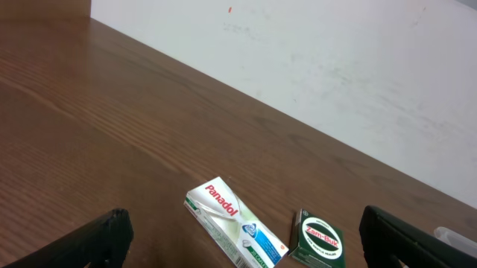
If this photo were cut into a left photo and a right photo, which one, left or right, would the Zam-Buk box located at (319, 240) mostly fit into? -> right
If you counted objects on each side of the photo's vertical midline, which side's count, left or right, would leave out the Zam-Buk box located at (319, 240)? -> left
